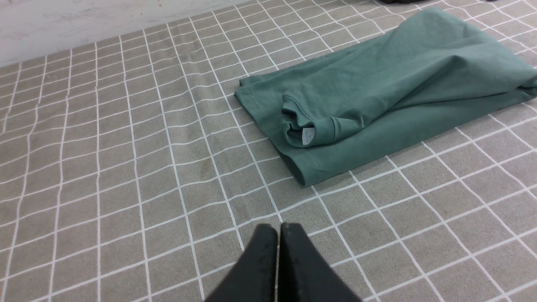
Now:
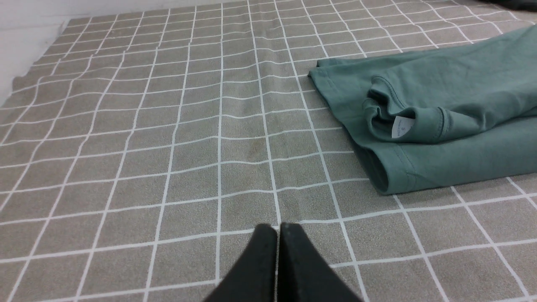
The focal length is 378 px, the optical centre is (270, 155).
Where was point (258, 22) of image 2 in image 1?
[181, 46]
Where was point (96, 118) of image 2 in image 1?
[63, 167]
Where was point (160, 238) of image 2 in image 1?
[148, 256]
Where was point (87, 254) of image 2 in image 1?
[95, 281]
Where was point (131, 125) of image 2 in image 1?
[95, 167]
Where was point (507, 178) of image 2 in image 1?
[386, 157]
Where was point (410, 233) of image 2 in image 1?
[324, 212]
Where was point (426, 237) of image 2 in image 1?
[335, 212]
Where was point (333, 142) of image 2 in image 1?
[263, 151]
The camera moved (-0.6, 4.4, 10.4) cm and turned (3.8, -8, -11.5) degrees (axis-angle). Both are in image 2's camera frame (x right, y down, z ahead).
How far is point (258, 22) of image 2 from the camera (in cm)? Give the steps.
Same point in image 1: (181, 46)
Lens distortion: small
Without the rotation = (181, 46) rotated by (-3.8, 8, 11.5) degrees = (256, 65)
Disparity in y = 65 - 22 = 43 px
Pixels from centre = 65 - 155 = -90 px
Depth = (focal length × move down - pixels from centre × move ahead) / disparity = (378 × 4.4 - (-90) × 10.4) / 43 = (1663.2 - (-936)) / 43 = 2599.2 / 43 = 60.4 cm
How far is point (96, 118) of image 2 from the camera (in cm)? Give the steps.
Same point in image 1: (63, 167)
Lens distortion: small
Without the rotation = (63, 167) rotated by (-3.8, 8, 11.5) degrees = (126, 157)
Disparity in y = 157 - 118 = 39 px
Pixels from centre = 157 - 155 = 2 px
Depth = (focal length × move down - pixels from centre × move ahead) / disparity = (378 × 4.4 - 2 × 10.4) / 39 = (1663.2 - 20.8) / 39 = 1642.4 / 39 = 42.1 cm
